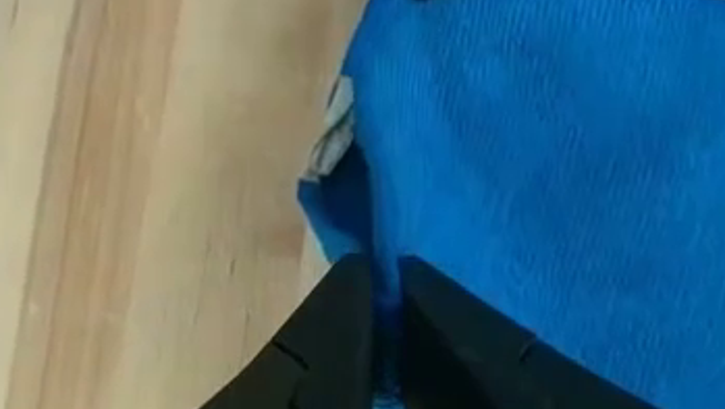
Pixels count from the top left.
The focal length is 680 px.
From this vantage point, how far off is point column 50, row 262?
7.0 inches
If you stretched a string from point column 50, row 262 straight to point column 154, row 221, how long would it be?
1.2 inches
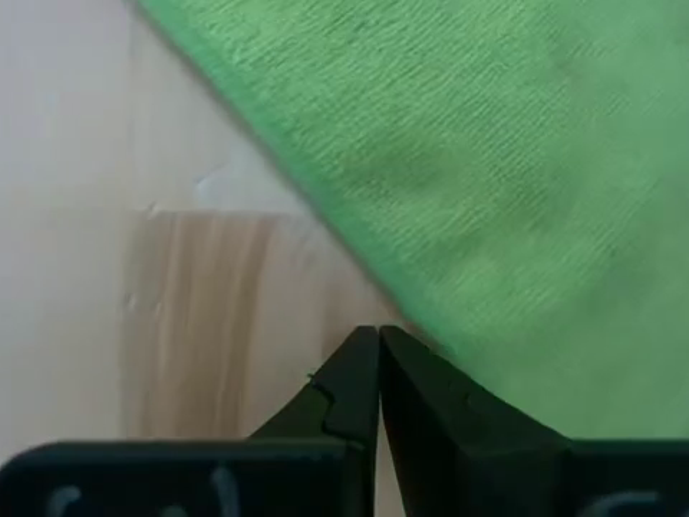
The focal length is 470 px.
From this vantage point, how far off is point column 181, row 198?
3.7 inches
If you stretched a string from point column 168, row 328 straight to point column 490, row 302, how long would it be?
2.8 inches
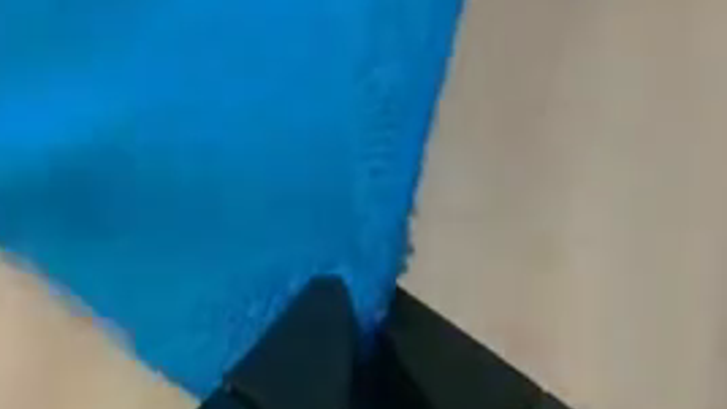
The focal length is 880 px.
From this vantage point, how far off is point column 82, row 82?
9.3 inches
If you stretched a string from point column 514, row 226 straight to point column 82, row 82, how long would it be?
5.2 inches
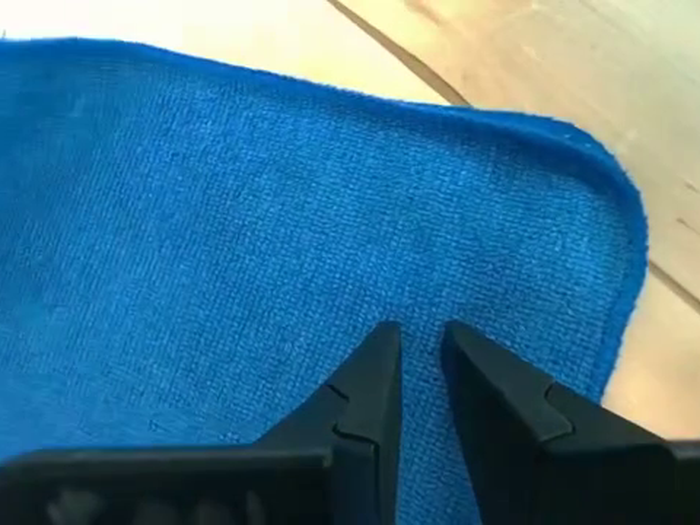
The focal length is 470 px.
From this vantage point, how far off is point column 124, row 64?
5.4 inches
If you stretched a string from point column 363, row 239 straight to point column 446, row 225, how long would it be?
0.8 inches
